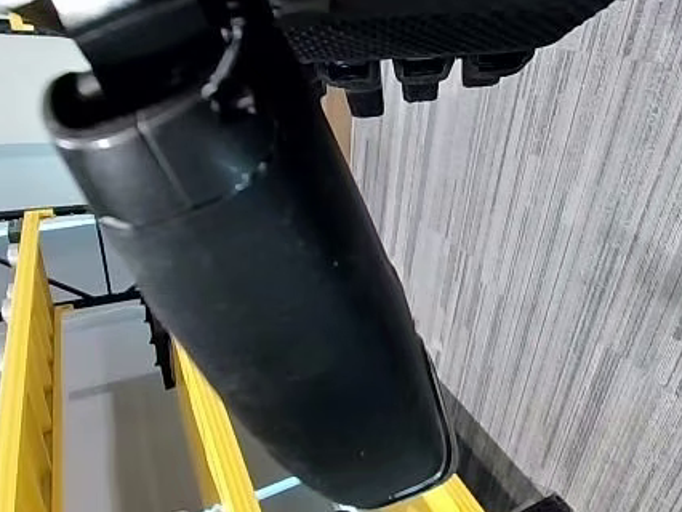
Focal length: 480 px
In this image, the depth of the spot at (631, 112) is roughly 69.8 centimeters.
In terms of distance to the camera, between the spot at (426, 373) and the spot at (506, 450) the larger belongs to the spot at (506, 450).
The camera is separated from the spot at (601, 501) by 84.7 centimeters.
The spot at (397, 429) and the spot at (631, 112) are 78.7 centimeters apart.
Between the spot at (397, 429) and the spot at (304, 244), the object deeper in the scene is the spot at (397, 429).
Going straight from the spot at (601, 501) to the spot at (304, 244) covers 100.6 centimeters.
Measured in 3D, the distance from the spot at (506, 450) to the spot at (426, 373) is 112.4 centimeters.
